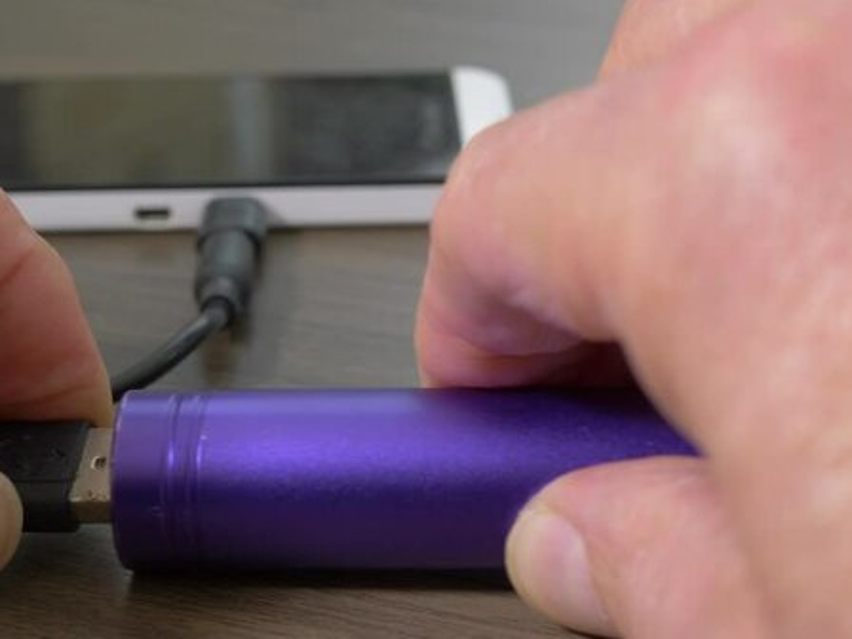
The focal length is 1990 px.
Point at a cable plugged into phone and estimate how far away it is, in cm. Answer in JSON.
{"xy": [210, 286], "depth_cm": 33.0}
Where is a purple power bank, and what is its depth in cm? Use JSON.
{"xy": [352, 470], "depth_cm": 25.6}
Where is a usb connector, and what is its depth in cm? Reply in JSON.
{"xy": [46, 468], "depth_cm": 26.9}
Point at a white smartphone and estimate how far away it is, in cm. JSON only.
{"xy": [217, 143], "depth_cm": 36.9}
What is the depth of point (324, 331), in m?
0.329
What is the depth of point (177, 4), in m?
0.470
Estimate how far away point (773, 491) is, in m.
0.193
